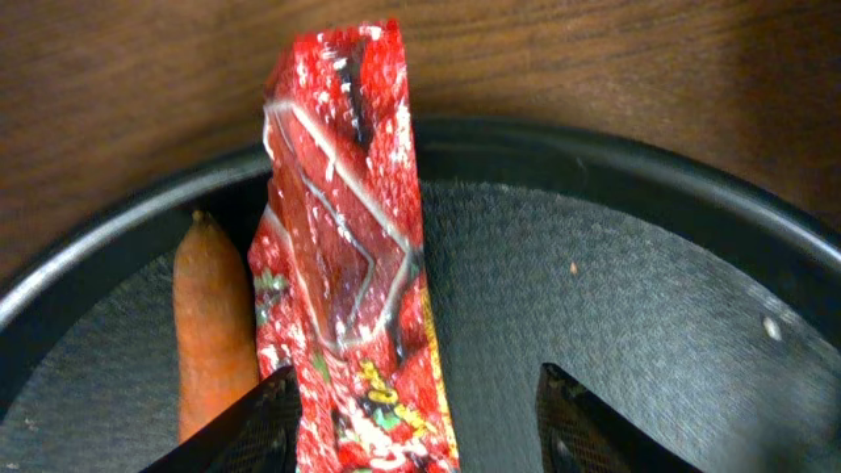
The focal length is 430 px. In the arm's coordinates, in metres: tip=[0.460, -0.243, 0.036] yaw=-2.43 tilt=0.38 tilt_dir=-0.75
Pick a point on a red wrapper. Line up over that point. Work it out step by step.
Red wrapper: at (346, 326)
Where the gripper would land: (419, 369)
Error right in the picture ≈ -0.017 m
Error up in the picture ≈ 0.012 m
Picture right, in the arm's axes = (cos(yaw), sin(yaw)) = (cos(-2.43), sin(-2.43)) = (-0.757, -0.653)
Picture up, in the arm's axes = (-sin(yaw), cos(yaw)) = (0.653, -0.757)
Move = error right × picture right + error up × picture up = -0.017 × (-0.757, -0.653) + 0.012 × (0.653, -0.757) = (0.021, 0.002) m
New position = tip + move = (0.460, -0.243) + (0.021, 0.002) = (0.481, -0.241) m
Length of the move = √(0.021² + 0.002²) = 0.021 m
Lined up before the move (within 0.02 m)? 0.021 ≥ 0.02, so no
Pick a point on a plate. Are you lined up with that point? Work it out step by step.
Plate: at (623, 268)
Where the gripper would land: (419, 369)
Error right in the picture ≈ 0.061 m
Error up in the picture ≈ 0.022 m
Picture right, in the arm's axes = (cos(yaw), sin(yaw)) = (cos(-2.43), sin(-2.43)) = (-0.757, -0.653)
Picture up, in the arm's axes = (-sin(yaw), cos(yaw)) = (0.653, -0.757)
Move = error right × picture right + error up × picture up = 0.061 × (-0.757, -0.653) + 0.022 × (0.653, -0.757) = (-0.032, -0.056) m
New position = tip + move = (0.460, -0.243) + (-0.032, -0.056) = (0.428, -0.299) m
Length of the move = √((-0.032)² + (-0.056)²) = 0.064 m
Lined up (within 0.02 m)? 0.064 ≥ 0.02, so no
